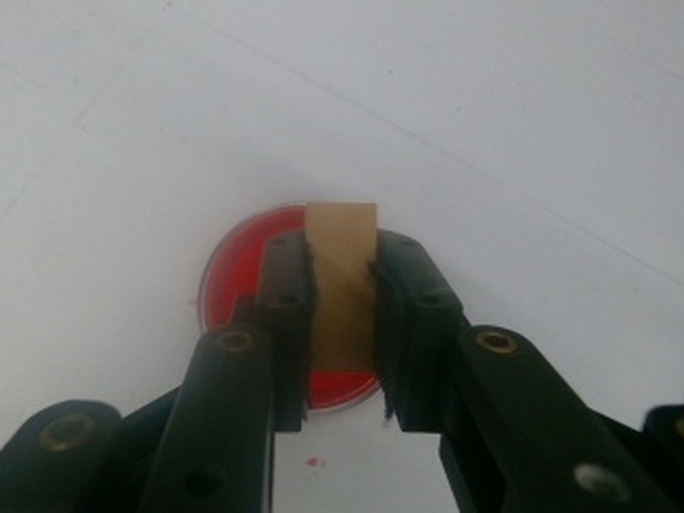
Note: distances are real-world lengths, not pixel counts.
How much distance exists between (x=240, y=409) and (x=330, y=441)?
0.13 m

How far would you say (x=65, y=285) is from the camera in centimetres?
17.0

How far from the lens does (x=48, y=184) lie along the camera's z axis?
178 mm

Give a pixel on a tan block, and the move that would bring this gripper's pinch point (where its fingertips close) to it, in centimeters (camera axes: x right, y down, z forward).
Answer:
(340, 285), offset (0.1, -0.1, -1.8)

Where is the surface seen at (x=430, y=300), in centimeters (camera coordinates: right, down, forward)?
(1.4, 0.7, 7.6)

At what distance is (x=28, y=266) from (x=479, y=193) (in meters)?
0.19

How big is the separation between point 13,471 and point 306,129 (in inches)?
6.94

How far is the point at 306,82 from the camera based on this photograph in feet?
0.69

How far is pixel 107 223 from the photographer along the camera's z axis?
17.9 centimetres

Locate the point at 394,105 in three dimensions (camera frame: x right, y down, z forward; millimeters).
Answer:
(23, -69, 215)

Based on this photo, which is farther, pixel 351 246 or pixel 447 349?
pixel 351 246

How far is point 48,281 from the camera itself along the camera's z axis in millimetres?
170

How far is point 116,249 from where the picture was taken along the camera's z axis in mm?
177

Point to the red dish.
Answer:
(249, 266)

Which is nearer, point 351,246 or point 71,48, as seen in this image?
point 351,246

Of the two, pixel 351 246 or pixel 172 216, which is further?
pixel 172 216

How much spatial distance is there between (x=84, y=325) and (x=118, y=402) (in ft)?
0.10

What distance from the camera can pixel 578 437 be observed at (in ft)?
0.18

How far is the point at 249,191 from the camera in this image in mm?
193
